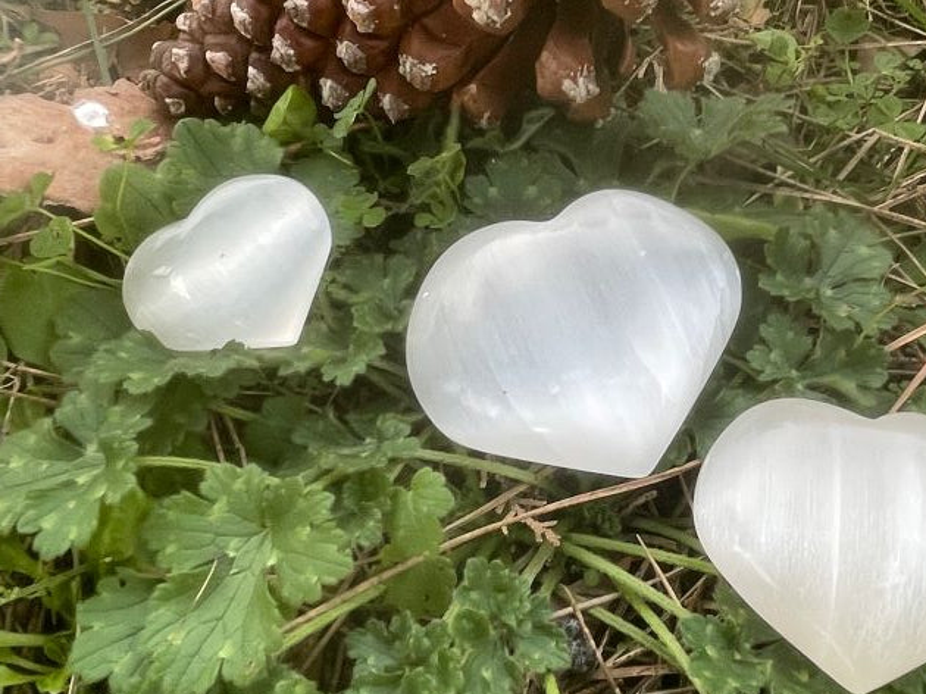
Prompt: Give me the range from the camera to the large white heart stone seen at (575, 333). (Unit: centimeters)
Response: 27.1

Prompt: Does the large white heart stone seen at (575, 333) measure less than 10 centimetres from side to side?
Response: yes

